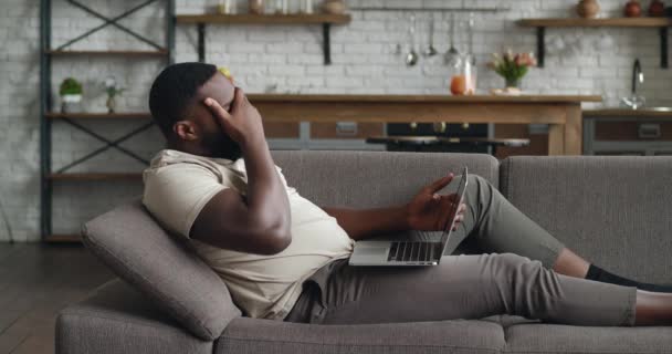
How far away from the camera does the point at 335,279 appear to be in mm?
2074

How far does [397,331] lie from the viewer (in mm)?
1935

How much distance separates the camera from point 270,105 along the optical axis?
515 cm

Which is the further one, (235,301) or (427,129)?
(427,129)

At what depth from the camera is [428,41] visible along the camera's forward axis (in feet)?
20.6

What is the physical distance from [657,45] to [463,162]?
4155mm

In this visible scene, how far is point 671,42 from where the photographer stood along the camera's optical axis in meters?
6.21

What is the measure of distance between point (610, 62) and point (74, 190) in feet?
12.9

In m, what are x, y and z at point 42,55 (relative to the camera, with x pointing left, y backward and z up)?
(2.04, -6.10, 0.84)

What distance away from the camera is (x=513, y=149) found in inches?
226

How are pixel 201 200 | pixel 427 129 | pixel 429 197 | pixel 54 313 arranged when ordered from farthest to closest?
pixel 427 129 > pixel 54 313 > pixel 429 197 > pixel 201 200

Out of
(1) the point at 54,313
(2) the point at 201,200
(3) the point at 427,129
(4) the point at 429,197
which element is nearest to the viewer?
(2) the point at 201,200

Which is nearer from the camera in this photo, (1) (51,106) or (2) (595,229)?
(2) (595,229)

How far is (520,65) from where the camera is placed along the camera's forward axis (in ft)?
19.1

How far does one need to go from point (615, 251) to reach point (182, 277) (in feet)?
4.29

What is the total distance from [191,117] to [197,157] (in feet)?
0.31

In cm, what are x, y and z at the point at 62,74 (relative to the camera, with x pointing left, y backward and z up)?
(195, -627, 73)

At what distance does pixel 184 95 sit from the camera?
6.55 feet

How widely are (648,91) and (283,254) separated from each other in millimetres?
4884

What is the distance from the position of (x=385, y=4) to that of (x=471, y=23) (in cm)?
63

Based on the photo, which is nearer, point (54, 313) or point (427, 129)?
point (54, 313)

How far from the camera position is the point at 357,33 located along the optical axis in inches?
246

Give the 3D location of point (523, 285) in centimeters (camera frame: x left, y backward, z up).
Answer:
(-43, -200, -25)
